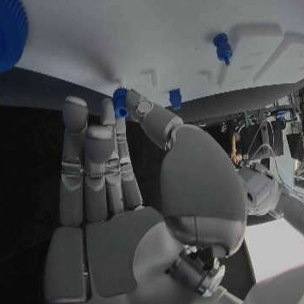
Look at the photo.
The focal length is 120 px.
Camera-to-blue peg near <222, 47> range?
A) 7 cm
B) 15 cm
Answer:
A
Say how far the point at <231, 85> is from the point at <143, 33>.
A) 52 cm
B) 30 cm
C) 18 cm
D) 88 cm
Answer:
C
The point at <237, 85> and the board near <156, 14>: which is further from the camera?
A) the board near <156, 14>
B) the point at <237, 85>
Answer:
B
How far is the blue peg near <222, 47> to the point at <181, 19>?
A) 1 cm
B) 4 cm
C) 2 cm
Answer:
B
